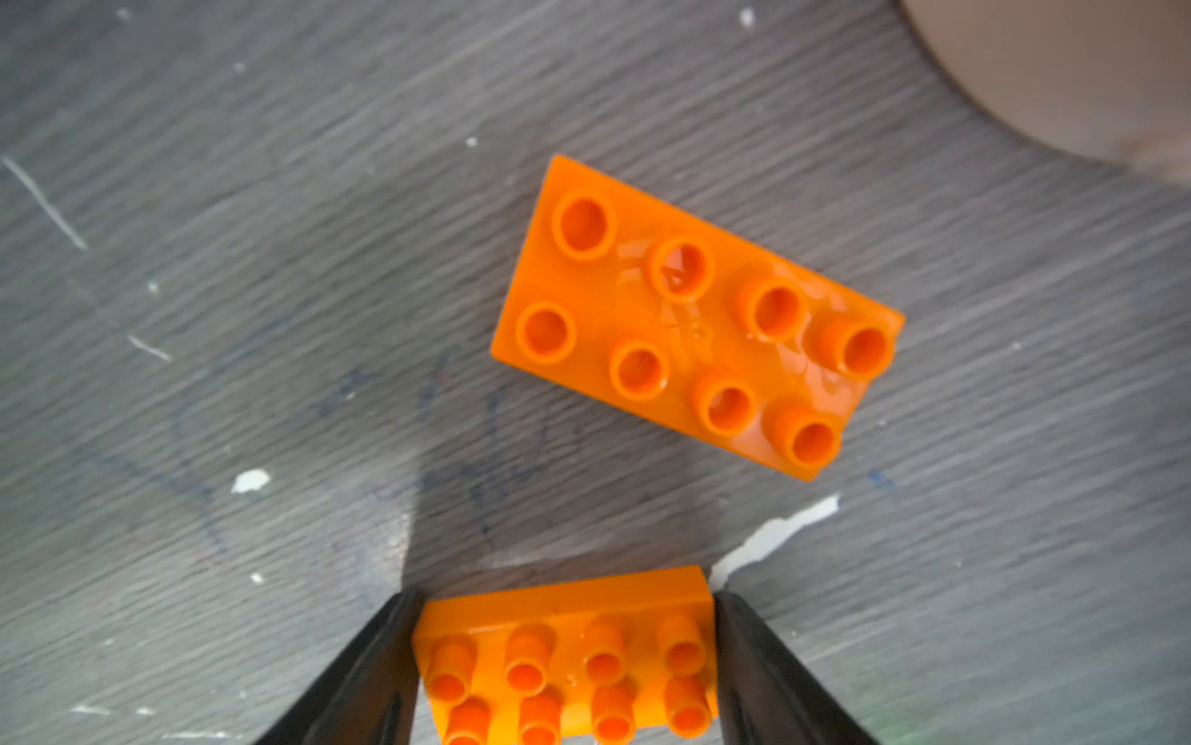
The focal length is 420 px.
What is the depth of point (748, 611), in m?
0.084
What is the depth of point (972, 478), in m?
0.082
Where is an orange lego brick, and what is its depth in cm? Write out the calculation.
Location: (655, 314)
Edge pixels: (521, 254), (864, 391)
Apparent size = √((864 − 521)² + (391 − 254)²) = 369 px
Real size ≈ 5.9 cm
Depth = focal length × real size ÷ apparent size = 420 × 5.9 ÷ 369 = 6.7 cm
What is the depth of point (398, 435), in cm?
8.1
